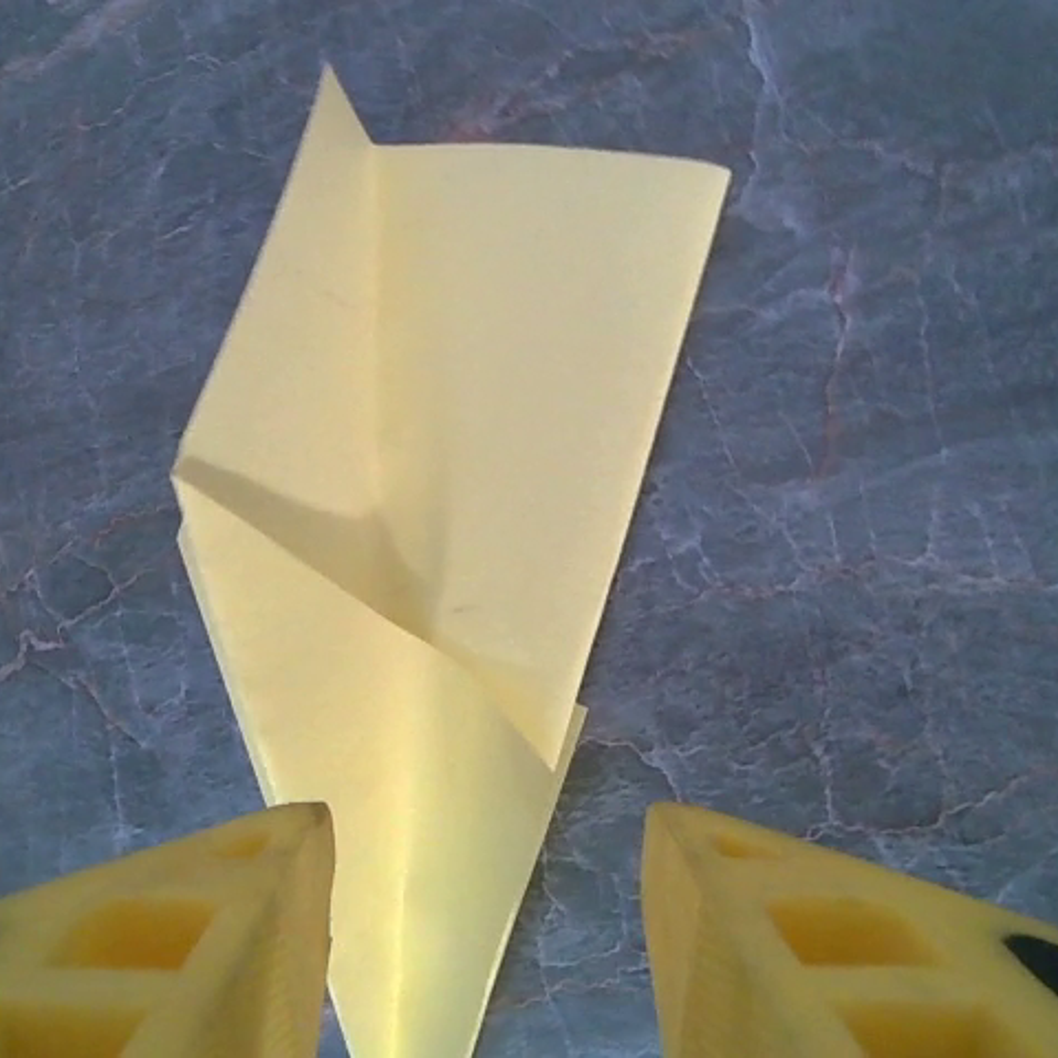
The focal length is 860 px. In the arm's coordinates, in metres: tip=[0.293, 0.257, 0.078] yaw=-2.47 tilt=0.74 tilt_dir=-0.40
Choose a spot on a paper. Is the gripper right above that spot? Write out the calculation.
Paper: at (422, 430)
Where the gripper would land: (633, 784)
Error right in the image ≈ -0.041 m
Error up in the image ≈ 0.068 m
Image right, in the arm's axes = (cos(yaw), sin(yaw)) = (cos(-2.47), sin(-2.47)) = (-0.783, -0.622)
Image up, in the arm's axes = (-sin(yaw), cos(yaw)) = (0.622, -0.783)
Move = error right × image right + error up × image up = -0.041 × (-0.783, -0.622) + 0.068 × (0.622, -0.783) = (0.074, -0.028) m
New position = tip + move = (0.293, 0.257) + (0.074, -0.028) = (0.367, 0.229) m
Distance to move = √(0.074² + (-0.028)²) = 0.079 m
Lined up (within 0.02 m)? 0.079 ≥ 0.02, so no
